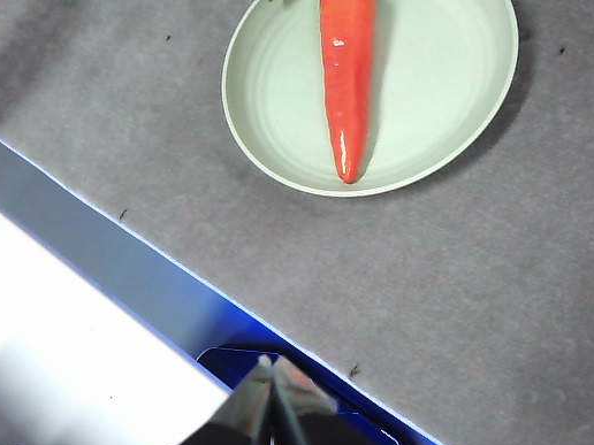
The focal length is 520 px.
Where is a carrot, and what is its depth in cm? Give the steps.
Pixel: (348, 81)
Edges: (324, 91), (371, 91)
Apparent span = 371 - 324 = 47 px
Physical span: about 3.3 cm
Distance from the camera = focal length * physical span / apparent span = 520 * 3.3 / 47 = 36.5 cm
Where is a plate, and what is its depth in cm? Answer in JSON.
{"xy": [439, 102], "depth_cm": 35.1}
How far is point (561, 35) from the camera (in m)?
0.34
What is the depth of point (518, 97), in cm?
33.9
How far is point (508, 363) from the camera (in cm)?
30.3
